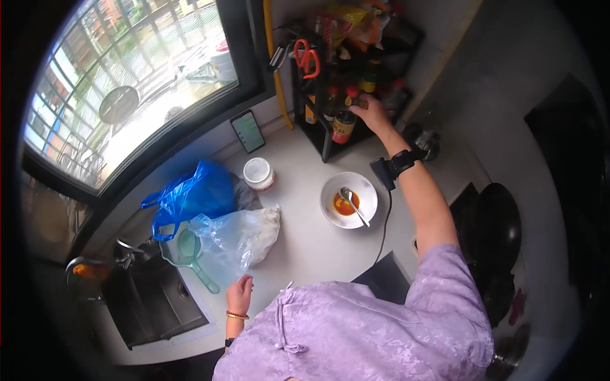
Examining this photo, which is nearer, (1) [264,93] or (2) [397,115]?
(1) [264,93]

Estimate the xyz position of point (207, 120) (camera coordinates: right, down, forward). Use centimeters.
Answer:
(-32.4, -19.2, 48.1)

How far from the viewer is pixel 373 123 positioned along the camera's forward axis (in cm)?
39.3

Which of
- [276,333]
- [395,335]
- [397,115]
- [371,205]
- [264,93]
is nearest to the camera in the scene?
[395,335]

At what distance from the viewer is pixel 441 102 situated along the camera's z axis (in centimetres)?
66.7

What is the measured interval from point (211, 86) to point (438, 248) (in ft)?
2.491

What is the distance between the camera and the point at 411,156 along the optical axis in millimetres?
350

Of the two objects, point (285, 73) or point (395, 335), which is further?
point (285, 73)

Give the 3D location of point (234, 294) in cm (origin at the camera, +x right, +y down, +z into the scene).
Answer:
(-20.8, 26.8, 39.6)

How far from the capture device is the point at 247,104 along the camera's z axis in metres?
0.533

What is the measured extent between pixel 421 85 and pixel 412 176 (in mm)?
387

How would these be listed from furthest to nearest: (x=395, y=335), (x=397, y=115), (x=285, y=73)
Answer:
(x=397, y=115), (x=285, y=73), (x=395, y=335)

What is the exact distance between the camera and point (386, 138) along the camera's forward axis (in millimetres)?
371

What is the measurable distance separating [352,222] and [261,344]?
433 mm

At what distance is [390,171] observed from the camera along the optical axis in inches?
14.77

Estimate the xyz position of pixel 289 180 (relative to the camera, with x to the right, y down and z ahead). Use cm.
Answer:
(-9.8, -1.9, 65.9)

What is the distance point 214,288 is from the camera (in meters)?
0.453

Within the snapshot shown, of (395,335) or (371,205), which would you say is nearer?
(395,335)

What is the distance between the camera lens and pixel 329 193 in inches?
24.31

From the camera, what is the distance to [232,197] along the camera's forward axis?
0.560 meters

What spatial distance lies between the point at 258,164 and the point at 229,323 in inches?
18.34

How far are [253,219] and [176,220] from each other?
224 mm

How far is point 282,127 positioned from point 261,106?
0.145 m
